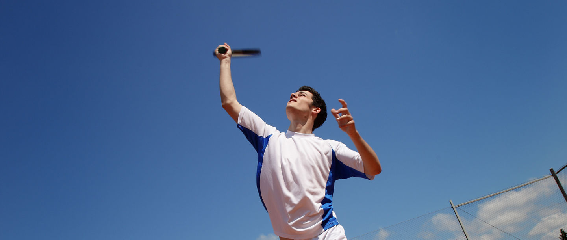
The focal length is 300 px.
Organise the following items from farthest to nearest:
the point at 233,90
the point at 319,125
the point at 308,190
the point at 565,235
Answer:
the point at 565,235 > the point at 319,125 > the point at 233,90 > the point at 308,190

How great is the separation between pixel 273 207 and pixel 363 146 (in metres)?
0.62

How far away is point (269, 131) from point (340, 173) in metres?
0.56

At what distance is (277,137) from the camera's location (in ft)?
6.57

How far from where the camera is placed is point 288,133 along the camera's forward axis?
214cm

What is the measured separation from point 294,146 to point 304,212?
44 centimetres

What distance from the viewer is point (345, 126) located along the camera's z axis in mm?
1640

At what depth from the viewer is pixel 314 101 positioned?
237 cm

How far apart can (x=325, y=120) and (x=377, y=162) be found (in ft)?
3.10

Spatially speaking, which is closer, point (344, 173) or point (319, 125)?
point (344, 173)

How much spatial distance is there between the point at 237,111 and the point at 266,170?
1.61 feet

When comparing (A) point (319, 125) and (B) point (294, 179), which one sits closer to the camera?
(B) point (294, 179)

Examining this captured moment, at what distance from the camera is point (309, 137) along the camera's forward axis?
2.10 m

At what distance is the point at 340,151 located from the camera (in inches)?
79.2

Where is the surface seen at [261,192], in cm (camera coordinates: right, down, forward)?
(-14, 44, 183)

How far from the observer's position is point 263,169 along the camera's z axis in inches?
72.7

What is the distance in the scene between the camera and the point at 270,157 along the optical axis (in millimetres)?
1852

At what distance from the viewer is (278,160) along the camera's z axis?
71.0 inches

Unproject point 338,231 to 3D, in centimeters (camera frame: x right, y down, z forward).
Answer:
(32, 65, 174)

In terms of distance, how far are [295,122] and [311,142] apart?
0.25m

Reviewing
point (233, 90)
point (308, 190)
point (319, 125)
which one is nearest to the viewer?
point (308, 190)

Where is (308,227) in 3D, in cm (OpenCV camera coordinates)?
(14, 59, 165)
